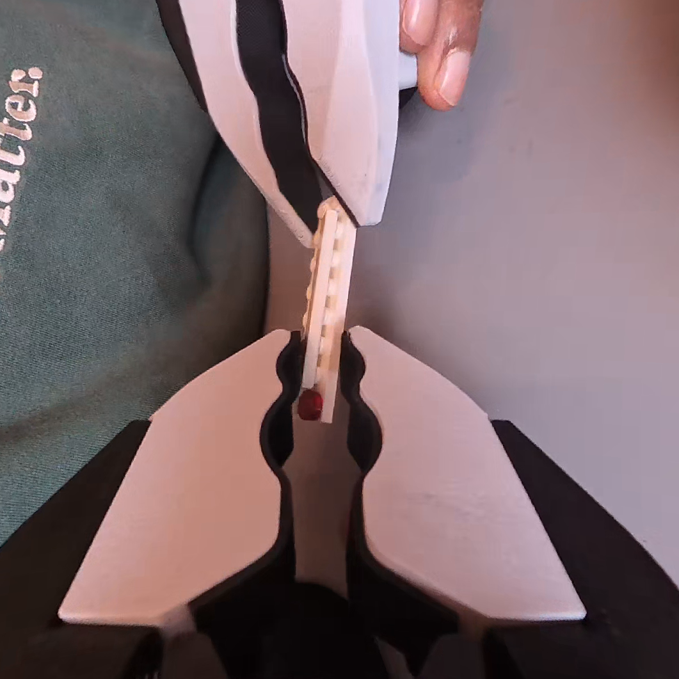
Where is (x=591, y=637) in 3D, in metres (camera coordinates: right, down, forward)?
(0.030, 0.036, 0.060)

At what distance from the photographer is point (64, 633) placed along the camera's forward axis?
2.30 inches

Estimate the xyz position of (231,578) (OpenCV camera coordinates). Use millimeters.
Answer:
(-14, 32, 65)

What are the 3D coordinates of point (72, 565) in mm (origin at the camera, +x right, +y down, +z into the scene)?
(-36, 31, 66)

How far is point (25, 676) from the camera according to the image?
5.4 cm

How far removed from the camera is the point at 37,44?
0.239 metres

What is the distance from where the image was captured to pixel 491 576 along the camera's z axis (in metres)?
0.067

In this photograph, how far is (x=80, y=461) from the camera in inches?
8.10

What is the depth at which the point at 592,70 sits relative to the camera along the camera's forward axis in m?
0.169

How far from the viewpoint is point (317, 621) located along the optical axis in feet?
0.552

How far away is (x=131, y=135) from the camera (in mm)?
254

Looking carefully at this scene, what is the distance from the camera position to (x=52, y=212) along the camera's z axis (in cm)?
22.7
